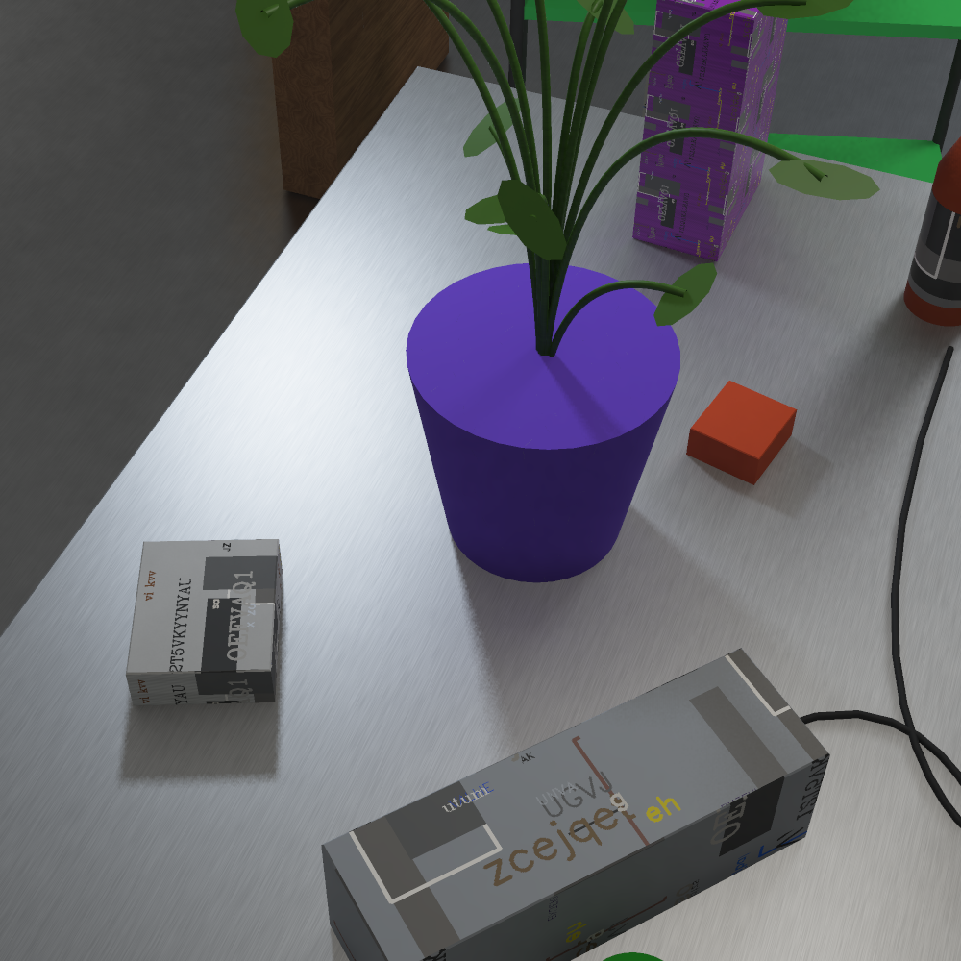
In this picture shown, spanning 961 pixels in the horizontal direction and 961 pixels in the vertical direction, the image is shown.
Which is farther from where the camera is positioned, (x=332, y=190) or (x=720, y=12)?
(x=332, y=190)

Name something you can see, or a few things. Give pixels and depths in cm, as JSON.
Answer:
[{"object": "box", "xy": [206, 623], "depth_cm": 83.5}]

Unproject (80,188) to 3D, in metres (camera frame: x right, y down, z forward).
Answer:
(-0.544, -0.396, 2.231)

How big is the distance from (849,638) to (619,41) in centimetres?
179.5

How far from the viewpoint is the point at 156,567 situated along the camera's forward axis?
859 millimetres

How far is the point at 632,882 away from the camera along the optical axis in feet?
2.355

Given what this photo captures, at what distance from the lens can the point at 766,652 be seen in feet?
2.829

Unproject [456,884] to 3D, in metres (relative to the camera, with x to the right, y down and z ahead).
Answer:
(-0.010, 0.169, 0.687)

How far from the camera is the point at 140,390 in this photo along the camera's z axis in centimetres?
196.4

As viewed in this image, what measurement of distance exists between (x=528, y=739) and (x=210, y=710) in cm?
16.1

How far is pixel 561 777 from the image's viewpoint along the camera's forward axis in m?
0.724

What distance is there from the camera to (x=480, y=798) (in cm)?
71.6

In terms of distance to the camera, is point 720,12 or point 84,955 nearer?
point 720,12

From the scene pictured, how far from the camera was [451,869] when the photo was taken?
692mm

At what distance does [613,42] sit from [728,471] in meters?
1.685

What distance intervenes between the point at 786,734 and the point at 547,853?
0.126m

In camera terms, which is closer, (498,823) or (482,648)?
(498,823)

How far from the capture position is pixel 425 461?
95.3 centimetres
